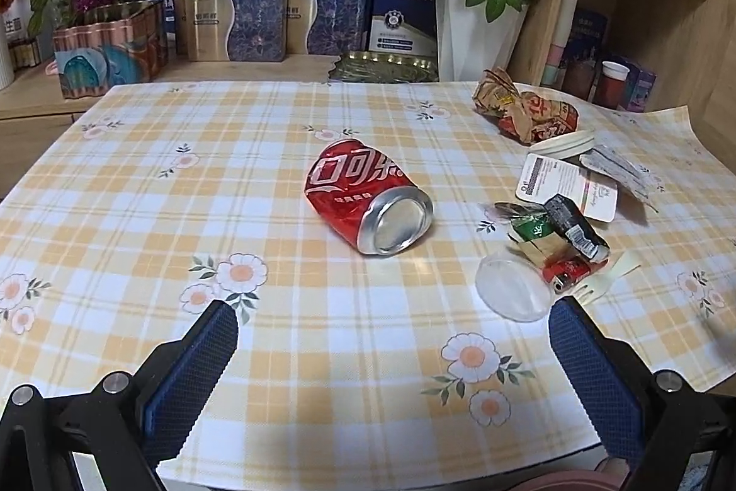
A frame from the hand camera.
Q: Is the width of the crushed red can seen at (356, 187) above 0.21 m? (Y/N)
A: N
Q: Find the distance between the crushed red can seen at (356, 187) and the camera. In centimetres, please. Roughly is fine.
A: ~30 cm
